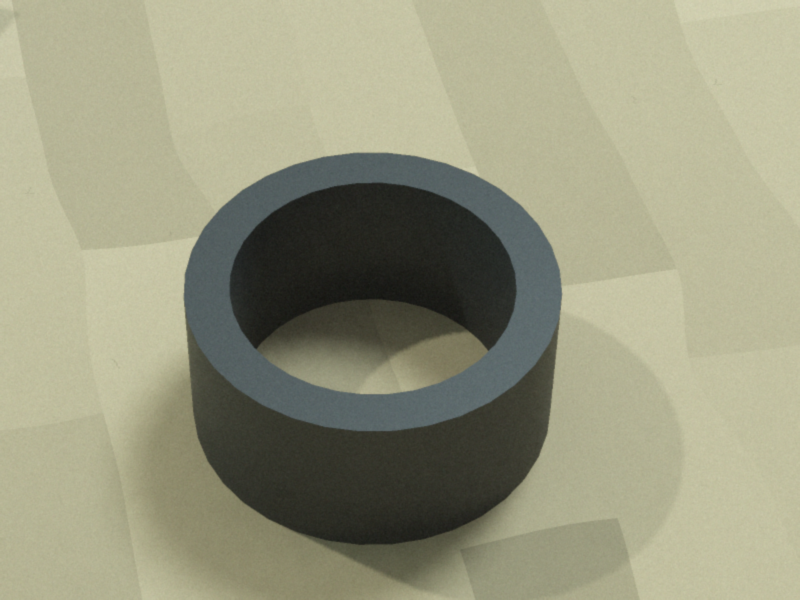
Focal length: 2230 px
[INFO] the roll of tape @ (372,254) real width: 96 mm
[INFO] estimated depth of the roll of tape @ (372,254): 637 mm
